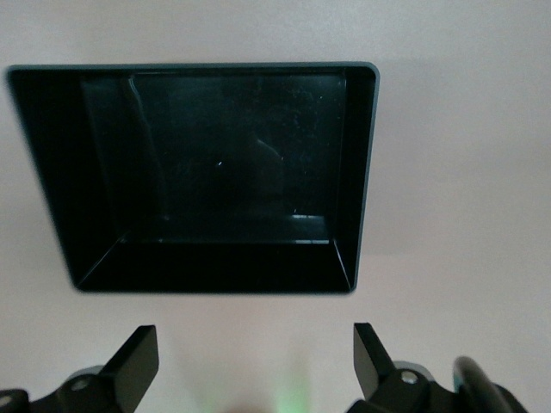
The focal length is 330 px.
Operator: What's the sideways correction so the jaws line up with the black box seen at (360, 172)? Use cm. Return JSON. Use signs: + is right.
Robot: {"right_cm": 10.1}
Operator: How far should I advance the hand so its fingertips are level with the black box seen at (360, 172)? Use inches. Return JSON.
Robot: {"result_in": 7.9}
